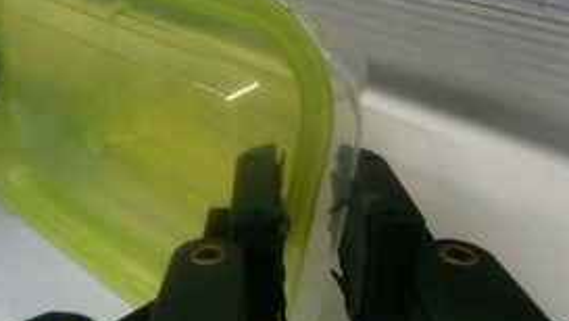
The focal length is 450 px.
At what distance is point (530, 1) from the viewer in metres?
0.222

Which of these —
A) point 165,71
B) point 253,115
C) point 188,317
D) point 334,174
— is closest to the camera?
point 188,317

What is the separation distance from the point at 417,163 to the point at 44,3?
0.147 meters

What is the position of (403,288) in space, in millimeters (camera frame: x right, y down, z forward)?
(20, 22, 79)

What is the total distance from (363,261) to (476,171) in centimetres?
11.3

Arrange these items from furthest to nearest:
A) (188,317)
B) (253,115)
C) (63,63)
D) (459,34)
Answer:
(459,34) > (63,63) > (253,115) > (188,317)

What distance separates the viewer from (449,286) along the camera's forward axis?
0.066 meters

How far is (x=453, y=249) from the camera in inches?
2.95

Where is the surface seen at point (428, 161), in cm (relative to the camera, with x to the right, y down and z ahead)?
(5.6, 0.0, 18.1)

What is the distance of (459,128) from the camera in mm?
187

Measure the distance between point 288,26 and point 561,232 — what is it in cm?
12.8

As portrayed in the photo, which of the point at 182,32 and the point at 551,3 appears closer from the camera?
the point at 182,32

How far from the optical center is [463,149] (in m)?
0.182

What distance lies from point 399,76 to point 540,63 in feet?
0.195

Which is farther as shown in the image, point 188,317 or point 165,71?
point 165,71

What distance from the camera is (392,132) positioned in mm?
191

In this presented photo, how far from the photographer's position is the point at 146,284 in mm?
164

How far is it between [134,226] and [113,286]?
2.4 centimetres

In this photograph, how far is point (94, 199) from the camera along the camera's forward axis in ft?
0.595

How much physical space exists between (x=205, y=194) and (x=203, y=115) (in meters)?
0.032

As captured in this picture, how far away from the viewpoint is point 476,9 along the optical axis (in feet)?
0.735

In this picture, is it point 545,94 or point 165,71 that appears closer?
point 165,71

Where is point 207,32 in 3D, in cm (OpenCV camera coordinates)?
(-2.1, -3.5, 12.3)
